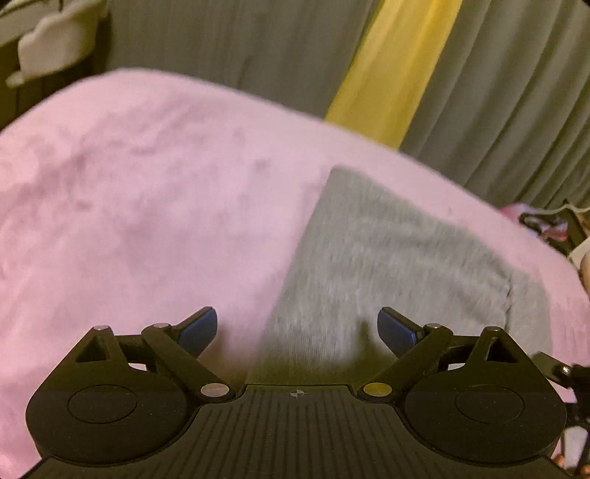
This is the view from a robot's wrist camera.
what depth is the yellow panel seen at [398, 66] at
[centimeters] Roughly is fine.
83 cm
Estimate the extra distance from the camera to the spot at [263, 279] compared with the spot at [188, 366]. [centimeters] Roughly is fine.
17 cm
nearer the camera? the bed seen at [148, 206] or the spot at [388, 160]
The bed seen at [148, 206]
